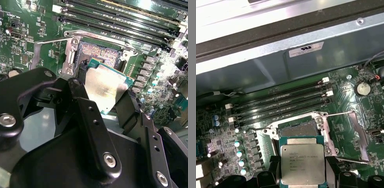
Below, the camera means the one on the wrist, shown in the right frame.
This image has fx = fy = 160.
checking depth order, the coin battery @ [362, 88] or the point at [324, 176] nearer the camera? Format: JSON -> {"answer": "point at [324, 176]"}
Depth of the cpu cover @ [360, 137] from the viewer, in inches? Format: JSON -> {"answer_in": 9.0}
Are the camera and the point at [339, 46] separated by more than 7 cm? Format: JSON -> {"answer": true}
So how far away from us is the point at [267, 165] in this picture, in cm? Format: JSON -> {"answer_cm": 22.8}
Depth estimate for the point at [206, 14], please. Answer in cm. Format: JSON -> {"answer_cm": 28.4}
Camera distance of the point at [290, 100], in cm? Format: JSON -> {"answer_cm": 23.9}
